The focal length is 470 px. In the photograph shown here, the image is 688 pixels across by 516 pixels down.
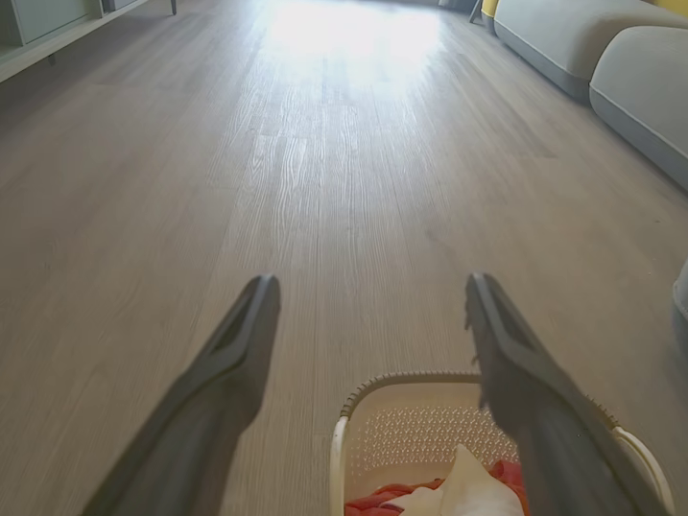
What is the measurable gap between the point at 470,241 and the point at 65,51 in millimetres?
1714

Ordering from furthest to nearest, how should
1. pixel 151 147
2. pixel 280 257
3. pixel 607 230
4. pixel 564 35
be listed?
pixel 564 35 > pixel 151 147 > pixel 607 230 > pixel 280 257

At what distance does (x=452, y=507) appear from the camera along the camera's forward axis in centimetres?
45.5

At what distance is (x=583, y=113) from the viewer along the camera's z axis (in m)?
1.673

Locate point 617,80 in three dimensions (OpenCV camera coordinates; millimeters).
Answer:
(926, -606, 1468)

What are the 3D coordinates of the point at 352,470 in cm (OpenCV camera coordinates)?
(0.9, 22.0, 49.8)

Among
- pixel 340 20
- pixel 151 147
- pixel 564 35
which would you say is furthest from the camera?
pixel 340 20

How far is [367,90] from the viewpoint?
170.9cm

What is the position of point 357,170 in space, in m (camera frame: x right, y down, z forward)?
(0.033, -0.230, 1.202)

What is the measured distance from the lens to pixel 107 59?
1741 mm

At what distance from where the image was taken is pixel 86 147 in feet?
3.936

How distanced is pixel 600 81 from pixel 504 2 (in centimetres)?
116.5

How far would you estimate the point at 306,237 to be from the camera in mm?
968

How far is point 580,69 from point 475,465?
5.634 feet

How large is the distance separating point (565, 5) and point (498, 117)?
0.747 meters

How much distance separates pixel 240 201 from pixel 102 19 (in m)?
0.992

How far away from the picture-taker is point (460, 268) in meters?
0.911

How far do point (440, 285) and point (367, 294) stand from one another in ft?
0.463

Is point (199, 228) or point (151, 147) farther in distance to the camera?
point (151, 147)

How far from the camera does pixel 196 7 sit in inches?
99.65

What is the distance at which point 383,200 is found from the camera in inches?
43.16

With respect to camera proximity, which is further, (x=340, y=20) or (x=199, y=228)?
(x=340, y=20)
